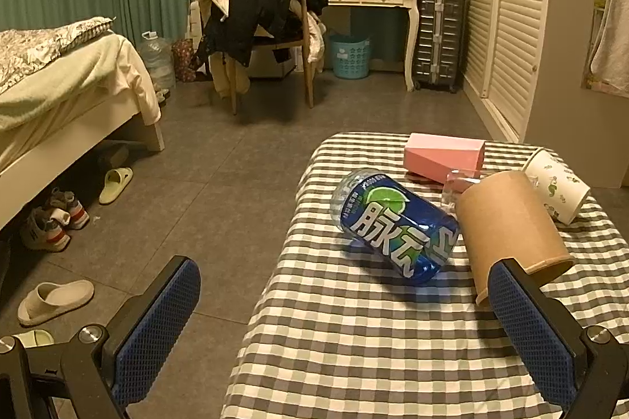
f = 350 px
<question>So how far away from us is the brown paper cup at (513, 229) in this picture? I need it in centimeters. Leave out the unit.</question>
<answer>23</answer>
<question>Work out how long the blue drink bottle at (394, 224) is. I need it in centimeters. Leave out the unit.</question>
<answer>12</answer>
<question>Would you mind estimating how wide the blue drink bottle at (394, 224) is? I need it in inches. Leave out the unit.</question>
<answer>2</answer>
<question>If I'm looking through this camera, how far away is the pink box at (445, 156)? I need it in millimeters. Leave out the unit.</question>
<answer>411</answer>
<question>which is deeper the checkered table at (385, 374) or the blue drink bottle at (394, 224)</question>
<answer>blue drink bottle</answer>
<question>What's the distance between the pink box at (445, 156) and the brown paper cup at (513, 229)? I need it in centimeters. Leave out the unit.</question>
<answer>19</answer>
